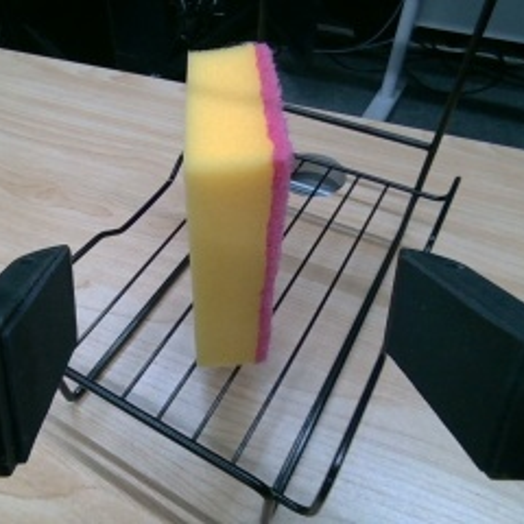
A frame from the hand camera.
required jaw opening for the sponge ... 1.1 inches
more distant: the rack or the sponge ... The rack
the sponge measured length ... 4.8 inches
